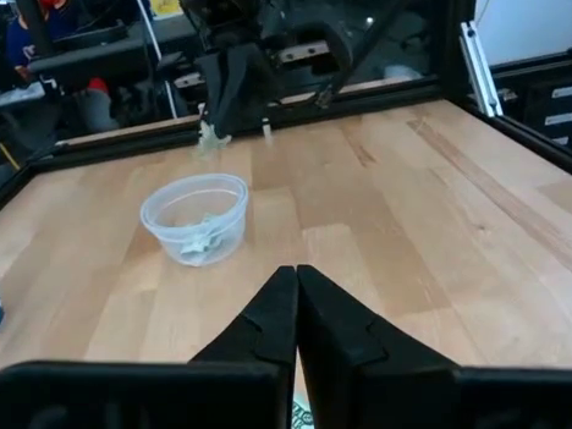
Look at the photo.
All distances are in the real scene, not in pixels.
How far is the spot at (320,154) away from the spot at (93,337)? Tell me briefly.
About 0.370 m apart.

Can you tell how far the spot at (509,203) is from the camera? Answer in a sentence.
It's about 0.398 m away.

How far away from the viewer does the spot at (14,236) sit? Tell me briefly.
0.478 m from the camera.

